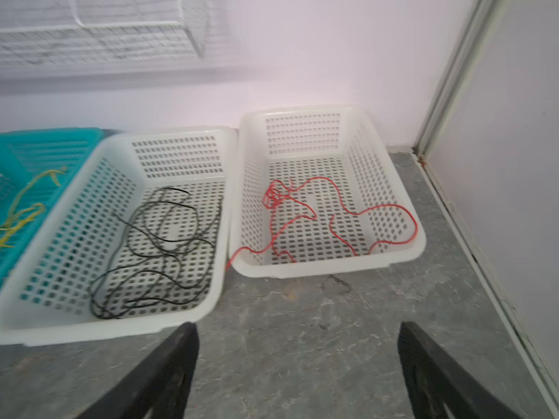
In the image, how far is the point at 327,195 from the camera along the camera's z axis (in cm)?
48.1

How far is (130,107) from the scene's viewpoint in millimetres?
507

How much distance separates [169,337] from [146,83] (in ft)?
1.707

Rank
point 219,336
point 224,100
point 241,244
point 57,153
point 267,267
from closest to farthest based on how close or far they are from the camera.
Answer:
point 267,267
point 241,244
point 219,336
point 224,100
point 57,153

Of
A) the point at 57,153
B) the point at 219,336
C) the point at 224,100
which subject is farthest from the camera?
the point at 57,153

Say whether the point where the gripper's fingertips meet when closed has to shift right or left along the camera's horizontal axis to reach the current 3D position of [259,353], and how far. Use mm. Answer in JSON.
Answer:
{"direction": "left", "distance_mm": 32}

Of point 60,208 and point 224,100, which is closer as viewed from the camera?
point 60,208

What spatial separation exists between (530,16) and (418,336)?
487mm

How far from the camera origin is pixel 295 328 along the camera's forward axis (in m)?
0.351

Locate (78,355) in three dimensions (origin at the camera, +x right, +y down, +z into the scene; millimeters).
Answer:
(-280, 192, 360)

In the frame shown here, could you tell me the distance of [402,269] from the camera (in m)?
0.384

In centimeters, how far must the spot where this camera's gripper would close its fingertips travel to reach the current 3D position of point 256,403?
28.0

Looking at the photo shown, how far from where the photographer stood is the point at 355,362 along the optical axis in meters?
0.318

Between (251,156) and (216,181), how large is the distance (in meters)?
0.114

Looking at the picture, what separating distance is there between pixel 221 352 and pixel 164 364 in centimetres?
29.9

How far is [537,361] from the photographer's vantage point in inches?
12.38

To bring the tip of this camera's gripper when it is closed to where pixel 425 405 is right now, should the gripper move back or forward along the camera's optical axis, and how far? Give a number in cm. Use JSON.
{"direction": "back", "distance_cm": 2.4}

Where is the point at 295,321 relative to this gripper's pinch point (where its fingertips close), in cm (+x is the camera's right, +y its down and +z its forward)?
(1.9, 10.9, 26.0)

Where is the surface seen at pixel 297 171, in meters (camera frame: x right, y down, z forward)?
(0.044, -0.082, 0.528)

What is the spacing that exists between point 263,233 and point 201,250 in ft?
0.369

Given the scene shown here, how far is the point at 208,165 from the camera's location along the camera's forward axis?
0.522 meters

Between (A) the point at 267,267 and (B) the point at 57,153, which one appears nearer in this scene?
(A) the point at 267,267

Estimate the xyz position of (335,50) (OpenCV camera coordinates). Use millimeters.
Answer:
(107, -279, 425)

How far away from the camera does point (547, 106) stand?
29.2cm

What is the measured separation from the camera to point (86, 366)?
0.352 meters

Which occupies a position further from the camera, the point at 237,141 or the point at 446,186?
the point at 446,186

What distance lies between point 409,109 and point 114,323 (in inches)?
24.68
